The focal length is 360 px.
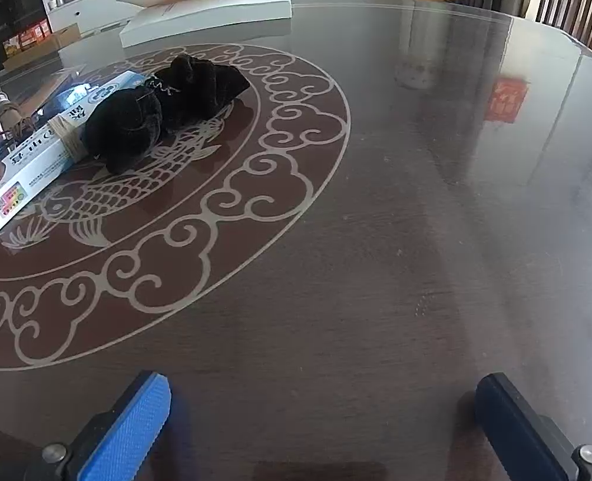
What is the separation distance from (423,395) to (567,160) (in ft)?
0.655

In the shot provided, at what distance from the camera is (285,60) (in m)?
0.287

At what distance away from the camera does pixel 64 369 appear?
4.77 inches

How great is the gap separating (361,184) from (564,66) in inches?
15.37

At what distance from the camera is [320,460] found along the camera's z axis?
0.100 m

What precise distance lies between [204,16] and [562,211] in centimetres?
40.4

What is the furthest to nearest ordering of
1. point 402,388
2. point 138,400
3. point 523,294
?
point 523,294
point 402,388
point 138,400

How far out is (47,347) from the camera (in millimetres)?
127

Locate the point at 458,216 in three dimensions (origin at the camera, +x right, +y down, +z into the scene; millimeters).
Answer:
(78, -12, 163)

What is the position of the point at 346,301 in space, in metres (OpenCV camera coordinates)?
(0.019, 0.023, 0.137)

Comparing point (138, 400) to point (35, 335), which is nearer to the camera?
point (138, 400)

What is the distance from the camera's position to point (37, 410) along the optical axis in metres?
0.108

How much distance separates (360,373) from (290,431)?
3.1 cm

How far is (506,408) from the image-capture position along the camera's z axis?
0.270ft

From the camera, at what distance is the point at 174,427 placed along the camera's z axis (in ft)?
0.354

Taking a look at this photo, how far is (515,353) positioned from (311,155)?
0.462ft

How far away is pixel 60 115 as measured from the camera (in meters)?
0.203

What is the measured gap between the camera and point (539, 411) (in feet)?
0.329

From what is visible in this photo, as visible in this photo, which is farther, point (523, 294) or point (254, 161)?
point (254, 161)

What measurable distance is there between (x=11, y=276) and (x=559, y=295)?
27.4cm

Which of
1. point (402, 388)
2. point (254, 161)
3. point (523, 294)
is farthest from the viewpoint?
point (254, 161)

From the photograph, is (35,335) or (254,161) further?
(254,161)

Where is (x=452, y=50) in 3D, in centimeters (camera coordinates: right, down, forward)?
(15.5, -19.9, 31.2)
